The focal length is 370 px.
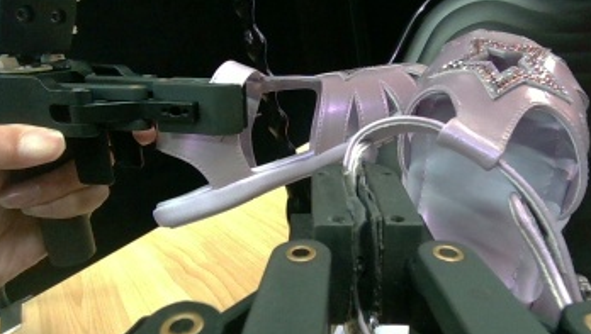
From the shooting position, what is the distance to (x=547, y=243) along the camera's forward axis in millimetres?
105

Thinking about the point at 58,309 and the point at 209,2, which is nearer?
the point at 58,309

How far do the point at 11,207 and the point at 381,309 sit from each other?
0.197 m

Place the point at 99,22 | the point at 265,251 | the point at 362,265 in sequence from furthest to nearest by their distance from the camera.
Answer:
the point at 99,22 → the point at 265,251 → the point at 362,265

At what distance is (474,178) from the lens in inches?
5.21

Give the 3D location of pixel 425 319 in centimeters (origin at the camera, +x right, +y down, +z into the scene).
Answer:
(2.5, 3.0, 6.9)

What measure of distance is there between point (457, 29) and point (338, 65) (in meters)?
1.203

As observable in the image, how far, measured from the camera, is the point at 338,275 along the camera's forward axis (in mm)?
79

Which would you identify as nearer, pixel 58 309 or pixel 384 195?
pixel 384 195

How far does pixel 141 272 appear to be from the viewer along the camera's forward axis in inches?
17.46

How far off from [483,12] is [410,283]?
0.310m

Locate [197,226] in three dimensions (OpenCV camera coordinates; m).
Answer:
(-0.128, 0.079, 0.496)

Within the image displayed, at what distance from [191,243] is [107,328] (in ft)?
0.411

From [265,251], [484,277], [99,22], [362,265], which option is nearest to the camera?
[484,277]

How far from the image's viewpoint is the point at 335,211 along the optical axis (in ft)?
0.276

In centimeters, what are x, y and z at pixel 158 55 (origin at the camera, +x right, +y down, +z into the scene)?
(-39.0, -32.1, 108.8)

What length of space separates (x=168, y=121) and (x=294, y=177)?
0.067m

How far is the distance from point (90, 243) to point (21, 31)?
0.384ft

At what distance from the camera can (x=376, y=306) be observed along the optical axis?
3.19 inches

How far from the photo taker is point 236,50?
121.5cm

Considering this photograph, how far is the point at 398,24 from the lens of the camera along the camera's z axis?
4.130 feet

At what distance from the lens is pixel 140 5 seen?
3.396ft

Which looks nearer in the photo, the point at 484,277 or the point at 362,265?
the point at 484,277
